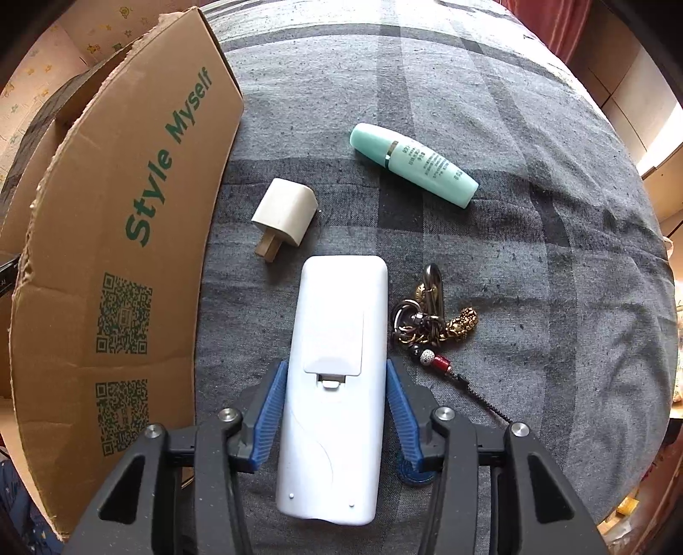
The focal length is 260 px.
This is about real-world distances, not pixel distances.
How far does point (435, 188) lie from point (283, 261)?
0.326 ft

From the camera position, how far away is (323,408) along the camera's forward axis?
9.9cm

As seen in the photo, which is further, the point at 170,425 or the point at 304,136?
the point at 304,136

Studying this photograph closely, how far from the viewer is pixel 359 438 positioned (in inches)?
3.70

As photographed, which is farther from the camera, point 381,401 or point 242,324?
point 242,324

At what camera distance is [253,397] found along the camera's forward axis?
0.09 meters

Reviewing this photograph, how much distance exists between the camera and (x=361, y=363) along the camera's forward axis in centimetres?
10.4

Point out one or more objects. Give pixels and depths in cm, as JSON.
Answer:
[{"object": "bedspread", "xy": [534, 256], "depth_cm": 13.2}, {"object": "cream plug adapter", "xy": [286, 211], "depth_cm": 13.0}, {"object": "cardboard box", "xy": [111, 273], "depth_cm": 7.6}, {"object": "mint tube", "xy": [414, 165], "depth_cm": 13.6}, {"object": "white remote", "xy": [337, 384], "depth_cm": 10.1}, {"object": "grey plaid bed cover", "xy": [534, 222], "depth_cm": 13.5}]

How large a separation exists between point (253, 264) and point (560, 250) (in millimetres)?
204

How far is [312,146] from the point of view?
164mm

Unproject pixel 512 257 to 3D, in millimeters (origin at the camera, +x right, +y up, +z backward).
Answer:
(107, 24, -134)

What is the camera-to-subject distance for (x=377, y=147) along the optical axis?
143mm

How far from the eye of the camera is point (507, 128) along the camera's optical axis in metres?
0.16

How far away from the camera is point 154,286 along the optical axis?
10.3 cm

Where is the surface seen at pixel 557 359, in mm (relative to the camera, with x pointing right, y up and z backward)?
(138, -40, -118)

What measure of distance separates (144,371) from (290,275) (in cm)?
9.4

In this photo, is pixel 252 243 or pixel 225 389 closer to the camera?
pixel 225 389

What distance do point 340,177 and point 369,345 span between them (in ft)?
0.36
